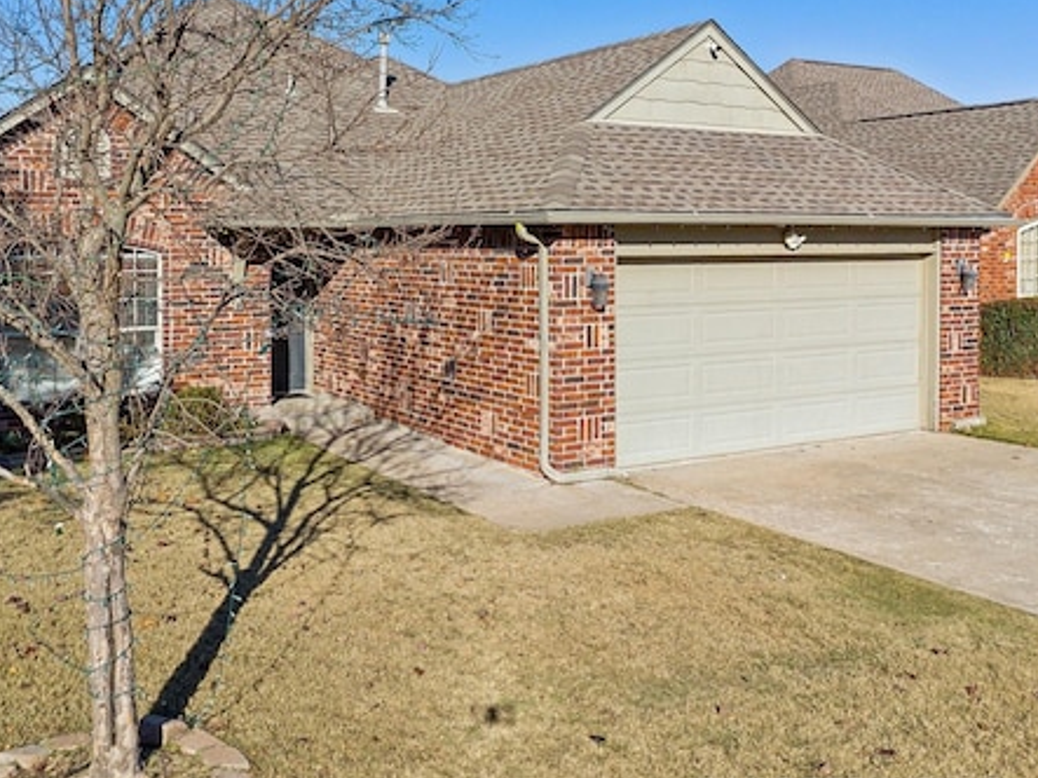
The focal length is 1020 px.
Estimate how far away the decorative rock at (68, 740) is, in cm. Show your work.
Edges: (47, 743), (90, 738)
Physical span ~ 19.3 cm
Span in the image = sqrt((90 - 47)**2 + (743 - 738)**2) = 43 px
Depth = focal length * physical span / span in the image = 1020 * 19.3 / 43 = 457.8 cm
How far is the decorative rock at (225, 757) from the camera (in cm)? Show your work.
Edges: (201, 754), (247, 760)
Physical span ~ 20.1 cm
Span in the image = sqrt((247 - 201)**2 + (760 - 754)**2) = 46 px
Depth = focal length * physical span / span in the image = 1020 * 20.1 / 46 = 445.7 cm
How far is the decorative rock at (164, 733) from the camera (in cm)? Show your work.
Edges: (140, 721), (189, 730)
Physical span ~ 22.3 cm
Span in the image = sqrt((189 - 140)**2 + (730 - 721)**2) = 50 px
Depth = focal length * physical span / span in the image = 1020 * 22.3 / 50 = 454.9 cm
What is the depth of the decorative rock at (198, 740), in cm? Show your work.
Edges: (178, 747), (212, 734)
Physical span ~ 16.0 cm
Span in the image = sqrt((212 - 178)**2 + (747 - 734)**2) = 36 px
Depth = focal length * physical span / span in the image = 1020 * 16.0 / 36 = 453.3 cm
